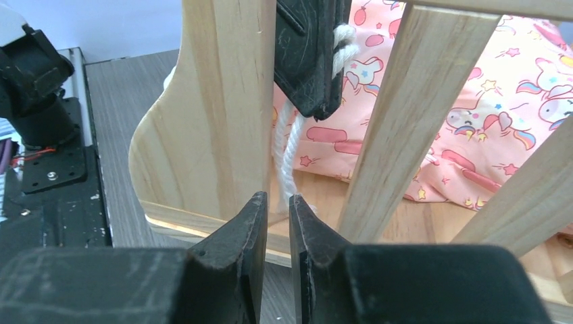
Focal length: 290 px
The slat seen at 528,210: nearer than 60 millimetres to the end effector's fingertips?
nope
